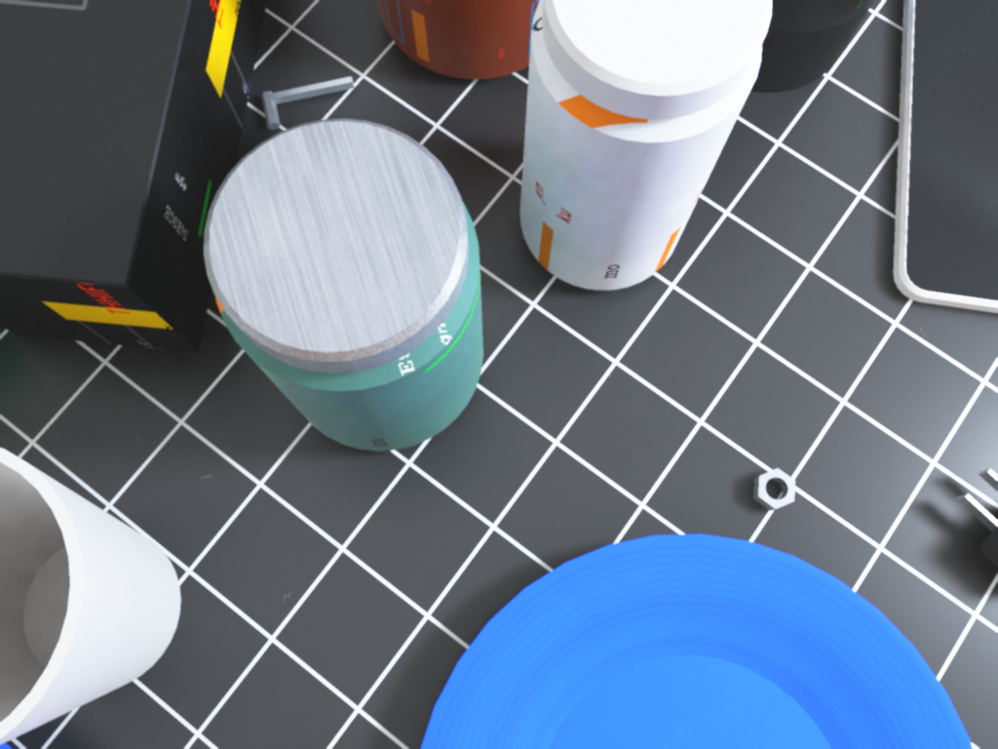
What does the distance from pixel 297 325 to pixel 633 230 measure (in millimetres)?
120

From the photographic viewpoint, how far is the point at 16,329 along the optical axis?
0.337 metres

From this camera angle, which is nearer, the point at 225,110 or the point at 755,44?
the point at 755,44

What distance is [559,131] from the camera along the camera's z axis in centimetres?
25.4

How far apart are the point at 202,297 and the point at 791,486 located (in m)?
0.229

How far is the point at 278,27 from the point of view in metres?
0.383

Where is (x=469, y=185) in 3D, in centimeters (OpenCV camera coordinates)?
(-1.2, -7.6, 36.4)

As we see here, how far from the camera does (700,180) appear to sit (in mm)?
279

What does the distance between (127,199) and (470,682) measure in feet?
0.626

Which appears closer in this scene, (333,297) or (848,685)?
(333,297)

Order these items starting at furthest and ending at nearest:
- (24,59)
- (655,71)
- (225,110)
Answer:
(225,110), (24,59), (655,71)

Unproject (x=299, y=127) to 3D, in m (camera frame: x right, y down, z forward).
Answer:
(-0.054, -0.066, 0.243)

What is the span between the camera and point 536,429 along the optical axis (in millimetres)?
337

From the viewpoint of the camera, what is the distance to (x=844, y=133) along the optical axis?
37.1 cm

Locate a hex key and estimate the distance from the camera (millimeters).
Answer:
(299, 95), 370 millimeters

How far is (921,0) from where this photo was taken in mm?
379

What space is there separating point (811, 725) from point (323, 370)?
206mm

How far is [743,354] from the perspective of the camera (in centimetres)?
34.6

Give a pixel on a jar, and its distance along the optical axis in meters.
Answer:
[351, 280], 0.232 meters
